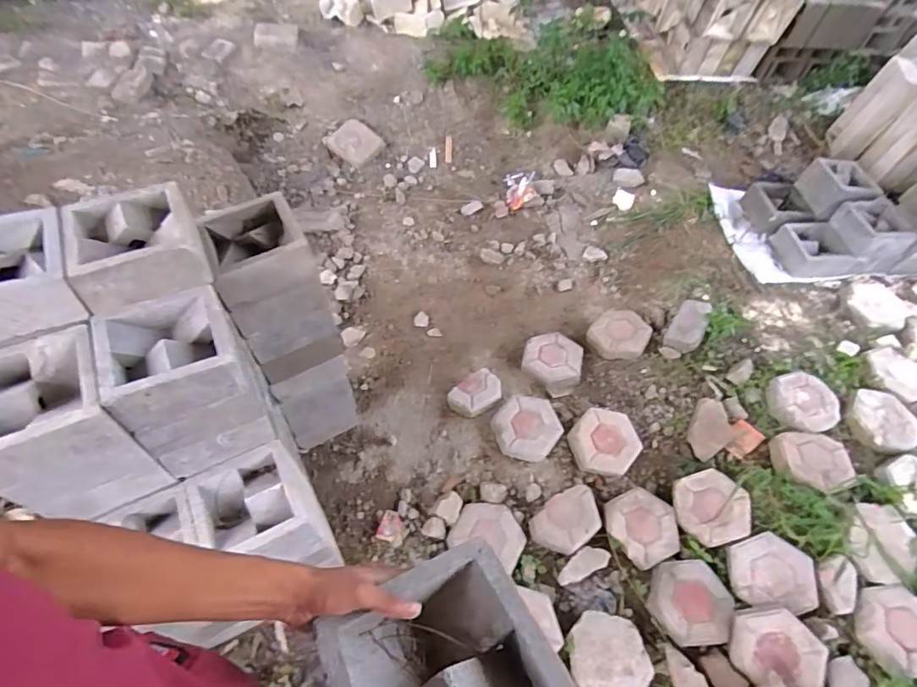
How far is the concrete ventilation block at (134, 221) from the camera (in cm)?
90.1
